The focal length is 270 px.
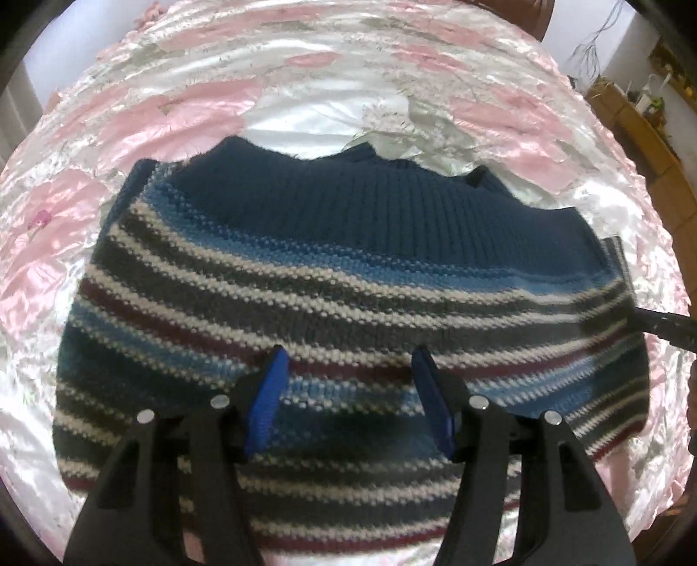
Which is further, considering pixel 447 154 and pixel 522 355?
pixel 447 154

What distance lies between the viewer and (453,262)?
167 mm

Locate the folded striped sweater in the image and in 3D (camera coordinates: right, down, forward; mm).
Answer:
(349, 278), at (0, -4, 150)

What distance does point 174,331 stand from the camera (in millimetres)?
116

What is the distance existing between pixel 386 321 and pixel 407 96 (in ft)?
0.964

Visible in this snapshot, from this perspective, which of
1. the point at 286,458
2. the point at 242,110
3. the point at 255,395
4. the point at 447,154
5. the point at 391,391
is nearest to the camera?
the point at 255,395

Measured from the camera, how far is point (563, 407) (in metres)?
0.128

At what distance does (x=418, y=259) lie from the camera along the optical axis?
0.163 meters

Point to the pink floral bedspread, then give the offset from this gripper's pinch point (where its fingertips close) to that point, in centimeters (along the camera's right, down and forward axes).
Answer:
(305, 65), offset (-5.9, -32.8, 13.3)

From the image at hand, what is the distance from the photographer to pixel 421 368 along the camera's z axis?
108mm

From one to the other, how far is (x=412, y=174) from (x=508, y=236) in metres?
0.092

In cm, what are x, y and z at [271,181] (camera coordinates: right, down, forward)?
(-5.4, -7.2, 16.8)

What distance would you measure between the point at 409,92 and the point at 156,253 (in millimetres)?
336

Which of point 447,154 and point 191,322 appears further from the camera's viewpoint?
point 447,154

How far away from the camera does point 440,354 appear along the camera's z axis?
134 mm

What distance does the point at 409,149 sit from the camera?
232 mm

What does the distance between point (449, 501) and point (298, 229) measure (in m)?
0.183

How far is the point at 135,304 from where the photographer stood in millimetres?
113

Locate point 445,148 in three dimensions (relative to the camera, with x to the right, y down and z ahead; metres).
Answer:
(0.103, -0.147, 0.247)
